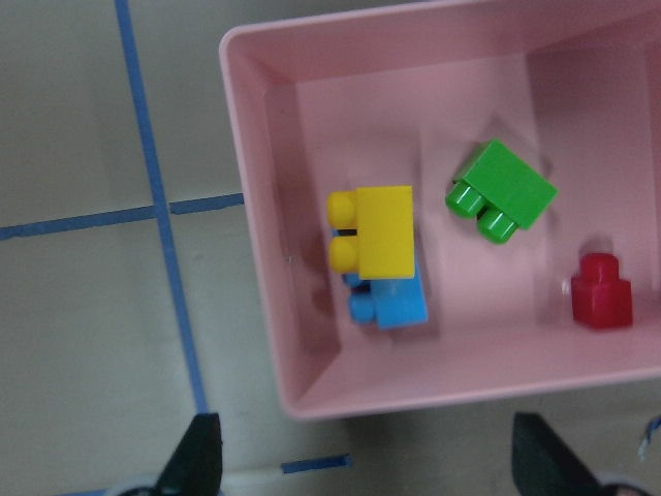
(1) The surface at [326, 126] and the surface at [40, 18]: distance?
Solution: 23.3 centimeters.
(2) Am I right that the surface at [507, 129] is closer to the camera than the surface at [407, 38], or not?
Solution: No.
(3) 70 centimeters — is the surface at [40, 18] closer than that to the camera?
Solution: Yes.
